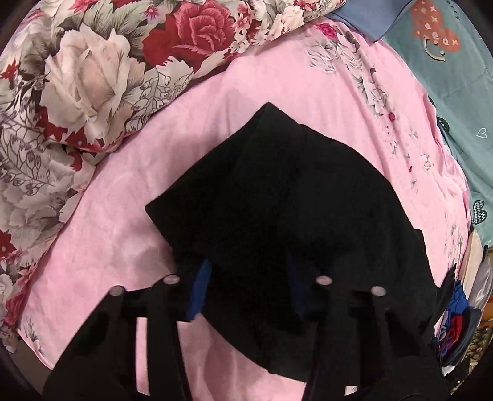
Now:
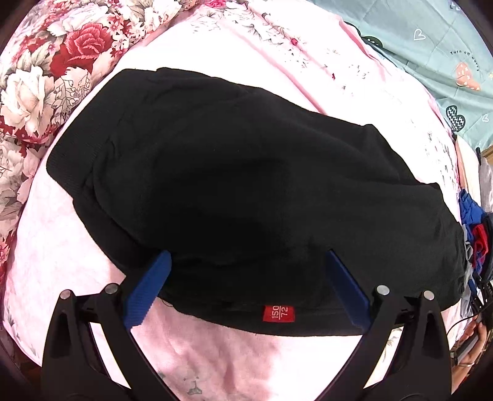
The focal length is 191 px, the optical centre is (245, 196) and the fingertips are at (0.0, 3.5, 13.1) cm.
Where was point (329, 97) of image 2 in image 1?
[403, 195]
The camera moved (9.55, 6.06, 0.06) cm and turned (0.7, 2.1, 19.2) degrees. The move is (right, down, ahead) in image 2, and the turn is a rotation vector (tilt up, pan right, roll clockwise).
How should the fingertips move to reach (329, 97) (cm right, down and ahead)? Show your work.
Same point in image 1: (403, 195)
Lens distortion: too large to triangulate
Depth ≈ 21.7 cm
Right of the camera ≈ 11.3 cm
Down from the camera ≈ -13.5 cm
Offset = (right, down, depth) - fingertips = (11.3, -13.5, 21.7) - (0.0, 3.5, 13.1) = (11.3, -17.0, 8.6) cm
Between the fingers? no
